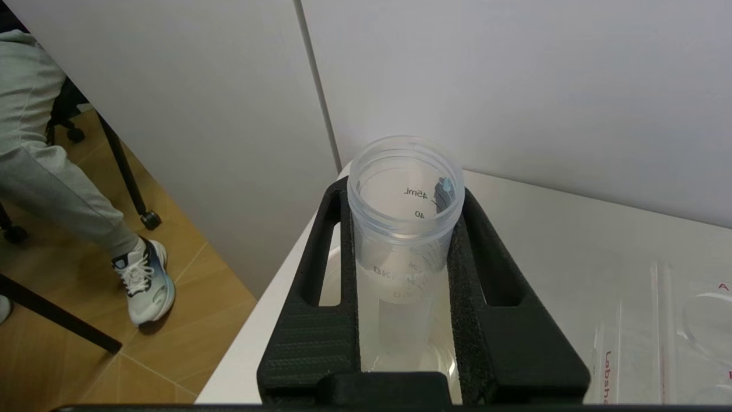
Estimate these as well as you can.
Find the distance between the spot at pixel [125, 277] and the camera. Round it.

41 in.

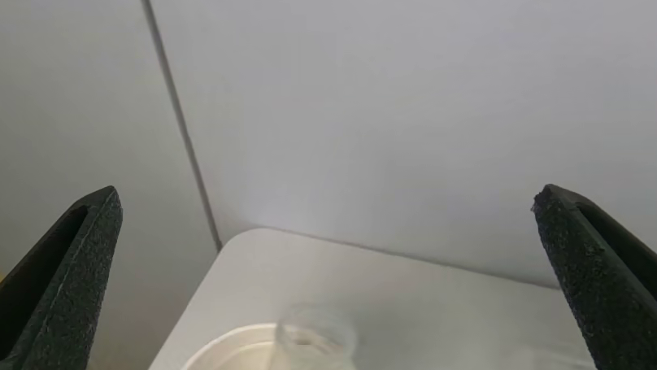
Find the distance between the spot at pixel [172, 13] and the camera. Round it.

12 in.

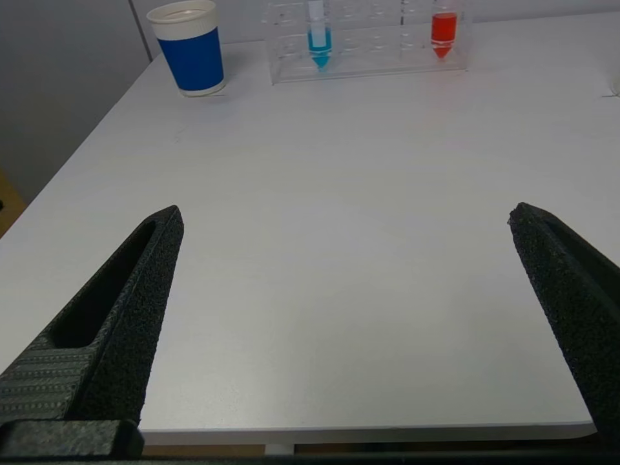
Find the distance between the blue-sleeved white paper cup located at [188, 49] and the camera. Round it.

19 in.

